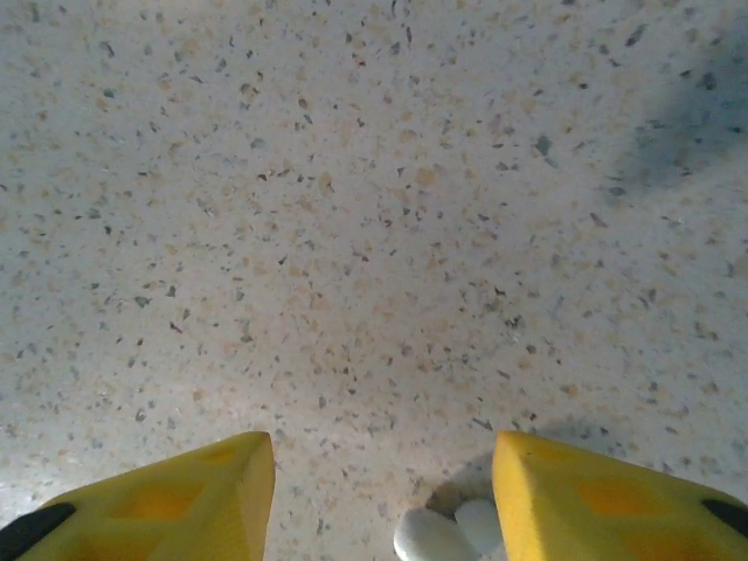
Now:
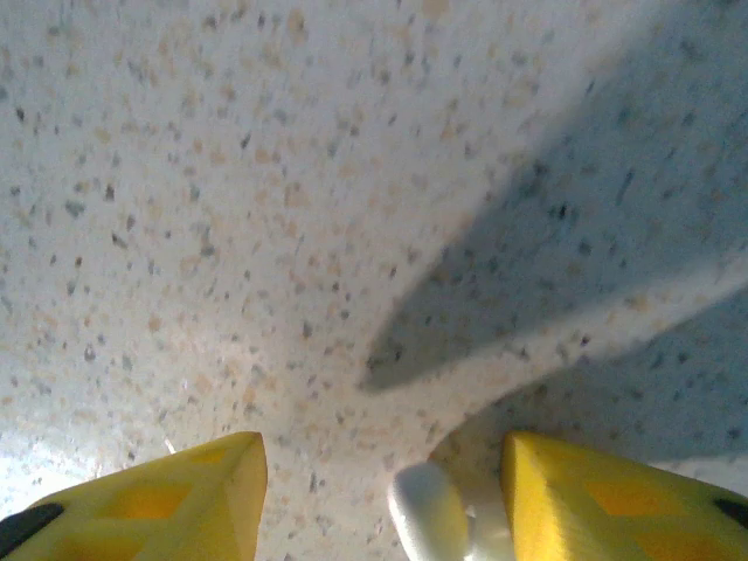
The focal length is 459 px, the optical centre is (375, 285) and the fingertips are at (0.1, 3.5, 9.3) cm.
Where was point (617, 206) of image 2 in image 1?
[553, 320]
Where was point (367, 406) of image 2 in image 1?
[367, 463]
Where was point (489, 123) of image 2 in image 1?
[462, 258]
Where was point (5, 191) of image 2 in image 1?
[86, 285]
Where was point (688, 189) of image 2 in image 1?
[601, 311]
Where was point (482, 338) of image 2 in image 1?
[456, 412]
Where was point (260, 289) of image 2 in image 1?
[286, 369]
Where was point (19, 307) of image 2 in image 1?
[84, 376]
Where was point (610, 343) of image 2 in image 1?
[551, 419]
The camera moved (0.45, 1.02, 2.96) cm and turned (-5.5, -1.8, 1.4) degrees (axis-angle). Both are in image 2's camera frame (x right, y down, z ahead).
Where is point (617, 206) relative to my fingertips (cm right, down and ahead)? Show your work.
In image 1: (553, 320)
Lens distortion: small
With the camera's turn undone = (553, 320) rotated by (5.5, 1.8, -1.4) degrees = (570, 271)
Parallax in y = 271 - 206 = 65 px
Pixels from centre = 271 - 285 = -14 px
Depth = (focal length * move down - pixels from centre * move ahead) / parallax = (459 * 1.02 - (-14) * 2.96) / 65 = (468.18 - (-41.44)) / 65 = 509.62 / 65 = 7.8 cm
Right of the camera = (x - centre x) * depth / focal length = (617 - 375) * 7.8 / 459 = 4.1 cm
Down from the camera = (y - centre y) * depth / focal length = (206 - 285) * 7.8 / 459 = -1.3 cm
Offset = (right, down, depth) - fingertips = (4.1, -1.3, 7.8) - (0.1, 3.5, 9.3) = (4.0, -4.8, -1.5) cm
Is that point where the fingertips would close? no
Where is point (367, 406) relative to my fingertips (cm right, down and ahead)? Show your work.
In image 1: (367, 463)
Lens distortion: small
With the camera's turn undone = (367, 463) rotated by (5.5, 1.8, -1.4) degrees = (385, 414)
Parallax in x = 385 - 367 = 18 px
Pixels from centre = 385 - 375 = 10 px
Depth = (focal length * move right - pixels from centre * move ahead) / parallax = (459 * 0.45 - 10 * 2.96) / 18 = (206.55 - 29.6) / 18 = 176.95 / 18 = 9.8 cm
Right of the camera = (x - centre x) * depth / focal length = (367 - 375) * 9.8 / 459 = -0.2 cm
Down from the camera = (y - centre y) * depth / focal length = (406 - 285) * 9.8 / 459 = 2.6 cm
Offset = (right, down, depth) - fingertips = (-0.2, 2.6, 9.8) - (0.1, 3.5, 9.3) = (-0.3, -0.9, 0.5) cm
Is that point where the fingertips would close? maybe
